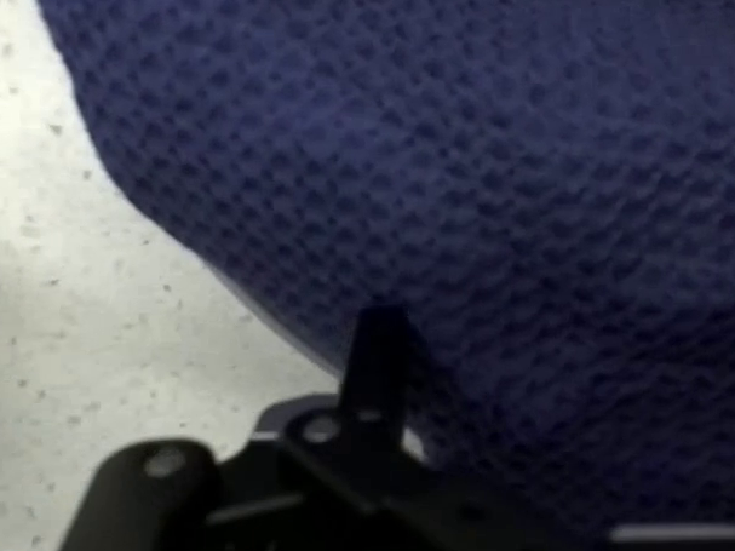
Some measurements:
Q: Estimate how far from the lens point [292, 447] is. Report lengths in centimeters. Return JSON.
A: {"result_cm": 11.1}
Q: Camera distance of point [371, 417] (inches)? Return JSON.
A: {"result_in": 4.6}
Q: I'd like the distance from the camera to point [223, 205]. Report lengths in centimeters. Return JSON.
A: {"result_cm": 15.7}
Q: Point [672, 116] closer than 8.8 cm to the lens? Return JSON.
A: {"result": false}
